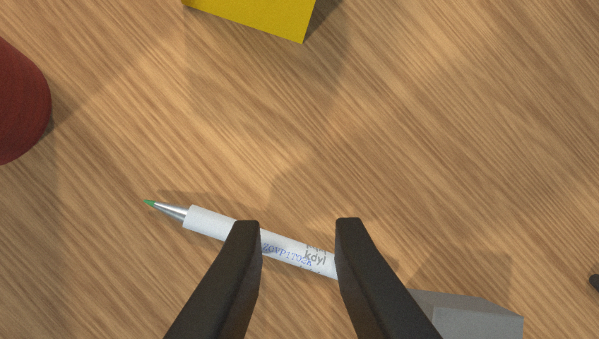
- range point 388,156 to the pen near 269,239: 6.4 centimeters
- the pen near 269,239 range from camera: 12.0 centimeters
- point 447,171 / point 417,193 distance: 1.9 centimeters
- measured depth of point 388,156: 13.9 centimeters
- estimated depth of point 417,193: 14.0 centimeters
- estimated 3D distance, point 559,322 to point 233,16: 20.3 centimeters
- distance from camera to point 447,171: 14.3 centimeters
